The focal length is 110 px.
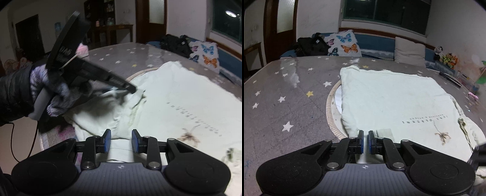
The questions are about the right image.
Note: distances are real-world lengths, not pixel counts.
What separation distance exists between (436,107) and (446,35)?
235.3 cm

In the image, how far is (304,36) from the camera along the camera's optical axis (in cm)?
146.8

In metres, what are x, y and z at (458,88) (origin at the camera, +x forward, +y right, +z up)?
(0.453, 0.502, 0.096)

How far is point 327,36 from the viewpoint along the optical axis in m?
1.343

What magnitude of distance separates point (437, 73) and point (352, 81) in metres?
0.554

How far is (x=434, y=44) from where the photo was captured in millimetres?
1918

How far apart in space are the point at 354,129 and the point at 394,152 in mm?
103

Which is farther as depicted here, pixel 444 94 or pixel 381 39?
pixel 381 39

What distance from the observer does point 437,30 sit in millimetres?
1697

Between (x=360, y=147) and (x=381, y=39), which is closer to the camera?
(x=360, y=147)

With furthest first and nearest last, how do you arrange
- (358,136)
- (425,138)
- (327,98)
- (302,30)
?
(302,30), (327,98), (425,138), (358,136)

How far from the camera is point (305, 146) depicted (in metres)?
0.145

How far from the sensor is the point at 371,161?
13.5cm

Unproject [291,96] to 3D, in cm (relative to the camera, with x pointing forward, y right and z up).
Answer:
(22.9, -17.9, 2.1)

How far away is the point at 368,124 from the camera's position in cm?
19.8

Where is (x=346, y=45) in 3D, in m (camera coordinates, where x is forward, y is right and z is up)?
(1.367, -0.266, 0.835)

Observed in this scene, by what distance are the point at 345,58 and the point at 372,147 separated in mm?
466

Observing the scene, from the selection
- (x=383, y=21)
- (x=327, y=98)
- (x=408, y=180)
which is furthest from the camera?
(x=383, y=21)

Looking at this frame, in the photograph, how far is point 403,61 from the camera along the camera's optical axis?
1627 millimetres

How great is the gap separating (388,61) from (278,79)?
489 mm

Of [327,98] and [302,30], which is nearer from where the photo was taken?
[327,98]

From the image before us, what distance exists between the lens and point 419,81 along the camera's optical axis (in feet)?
1.241

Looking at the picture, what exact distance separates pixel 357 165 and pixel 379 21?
2.776 m
